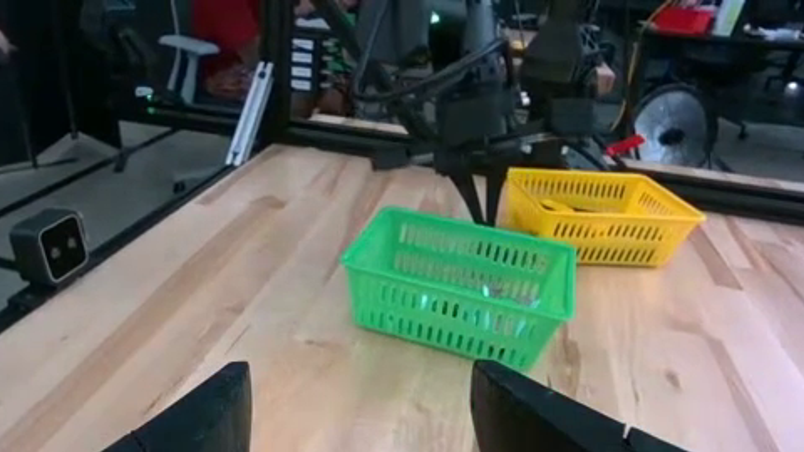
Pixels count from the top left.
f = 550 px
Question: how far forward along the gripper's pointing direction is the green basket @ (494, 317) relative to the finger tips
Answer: 8.9 inches.

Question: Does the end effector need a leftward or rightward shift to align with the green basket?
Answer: Right.

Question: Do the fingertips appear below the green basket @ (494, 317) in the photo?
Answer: Yes.

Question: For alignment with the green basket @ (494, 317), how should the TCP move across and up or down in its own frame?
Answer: Right: 3.9 inches, down: 2.9 inches.

